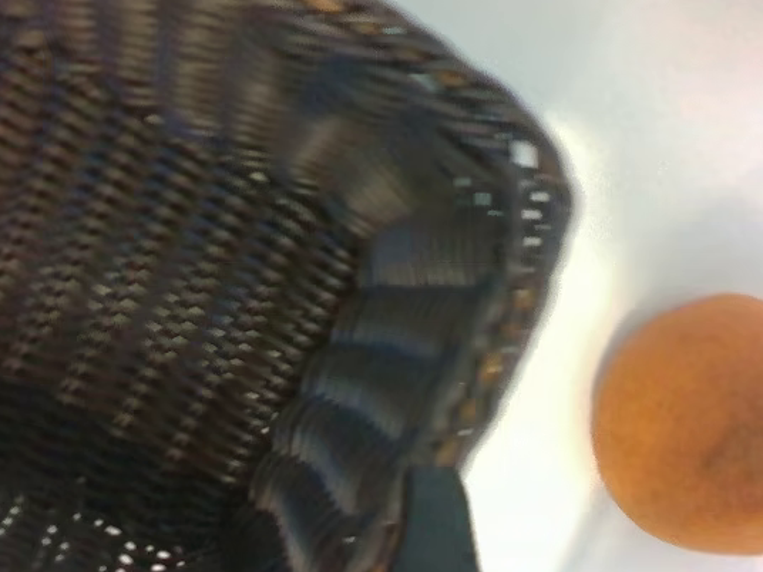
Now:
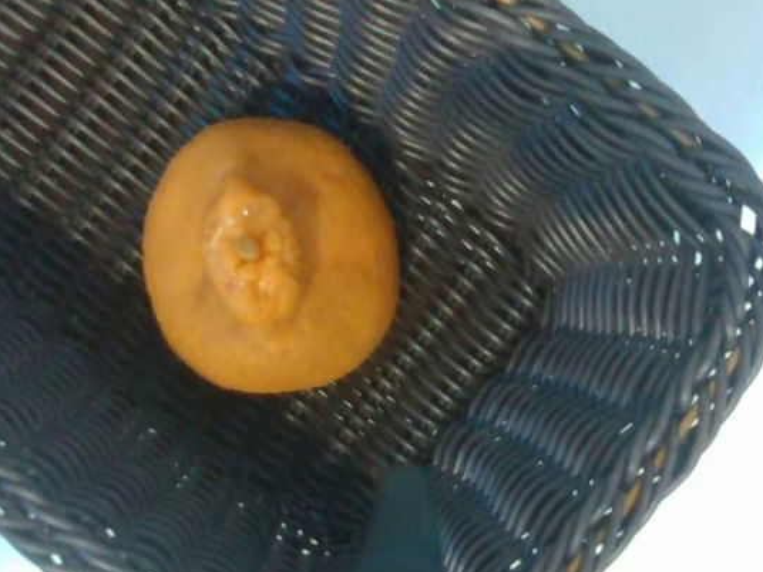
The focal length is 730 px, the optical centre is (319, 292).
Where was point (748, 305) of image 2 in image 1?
[531, 239]
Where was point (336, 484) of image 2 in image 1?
[177, 490]
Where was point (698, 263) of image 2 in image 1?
[479, 203]
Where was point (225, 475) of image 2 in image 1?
[51, 507]
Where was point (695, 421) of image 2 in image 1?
[496, 368]
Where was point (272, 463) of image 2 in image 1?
[104, 482]
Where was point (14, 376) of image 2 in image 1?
out of view
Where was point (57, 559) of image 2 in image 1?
out of view
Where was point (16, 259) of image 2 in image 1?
out of view
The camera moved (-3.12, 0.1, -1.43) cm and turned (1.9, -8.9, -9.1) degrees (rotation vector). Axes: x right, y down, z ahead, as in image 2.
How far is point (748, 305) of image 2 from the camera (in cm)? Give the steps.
In image 1: (531, 239)
Lens distortion: small
With the camera's turn undone = (531, 239) rotated by (-1.9, 8.9, 9.1) degrees = (664, 306)
Parallax in x = 664 − 748 = -84 px
Pixels from centre = 664 − 319 = 345 px
Depth = (focal length × move right − pixels from centre × move ahead) / parallax = (730 × (-3.12) − 345 × (-1.43)) / (-84) = (-2277.6 − (-493.35)) / (-84) = -1784.25 / (-84) = 21.2 cm
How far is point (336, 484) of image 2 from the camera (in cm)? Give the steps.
In image 1: (177, 490)
Lens distortion: small
With the camera's turn undone = (177, 490) rotated by (-1.9, 8.9, 9.1) degrees = (260, 496)
Parallax in x = 260 − 336 = -76 px
Pixels from centre = 260 − 319 = -59 px
Depth = (focal length × move right − pixels from centre × move ahead) / parallax = (730 × (-3.12) − (-59) × (-1.43)) / (-76) = (-2277.6 − 84.37) / (-76) = -2361.97 / (-76) = 31.1 cm
